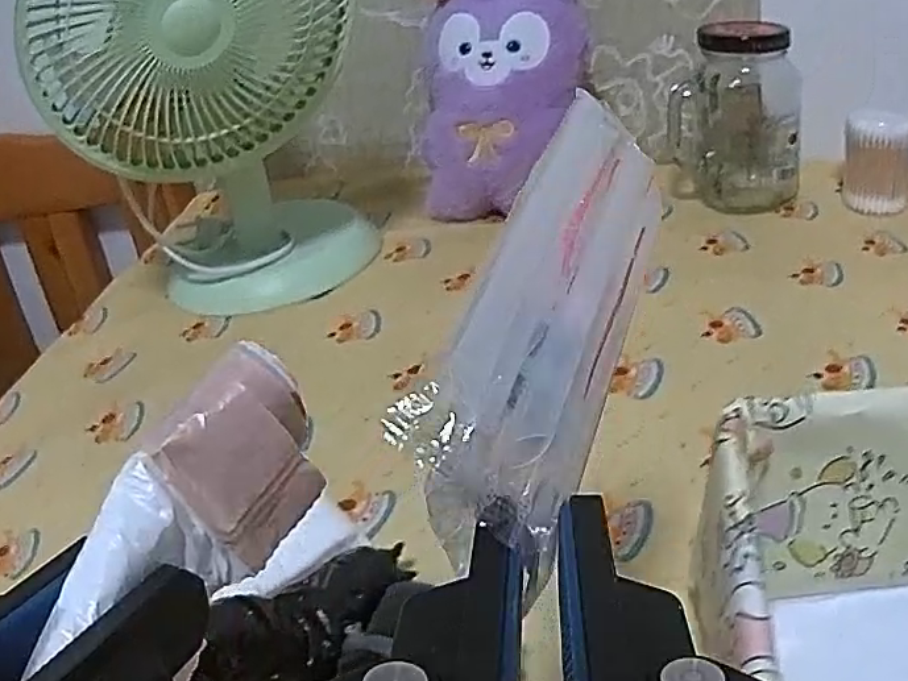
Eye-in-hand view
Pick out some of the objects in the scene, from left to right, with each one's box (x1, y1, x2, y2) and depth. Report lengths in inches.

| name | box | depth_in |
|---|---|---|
| pink tissue pack | [146, 342, 326, 570] | 5.8 |
| glass mason jar | [667, 21, 803, 213] | 22.9 |

